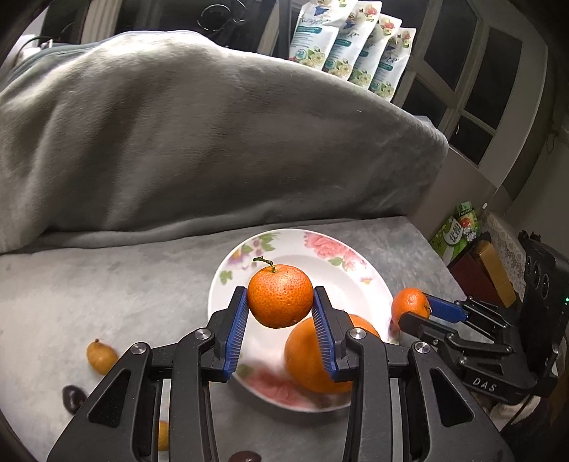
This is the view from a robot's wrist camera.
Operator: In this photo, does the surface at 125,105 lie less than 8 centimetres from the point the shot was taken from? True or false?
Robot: false
